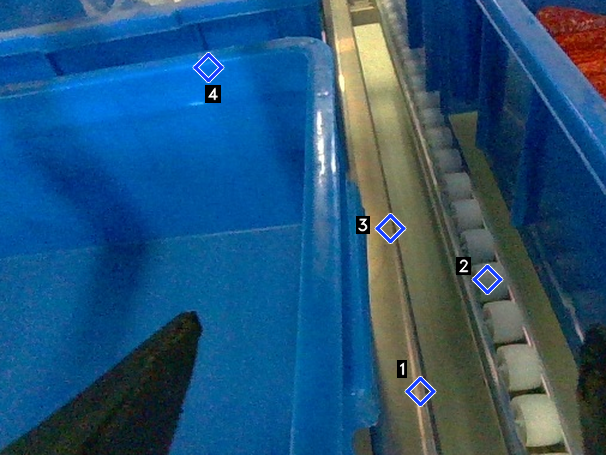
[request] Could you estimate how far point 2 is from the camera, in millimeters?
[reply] 362mm
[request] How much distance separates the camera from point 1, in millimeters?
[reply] 311mm
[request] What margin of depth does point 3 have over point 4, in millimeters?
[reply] 118mm
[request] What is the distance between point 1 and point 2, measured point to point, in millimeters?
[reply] 107mm
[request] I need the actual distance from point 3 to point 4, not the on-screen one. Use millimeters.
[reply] 206mm
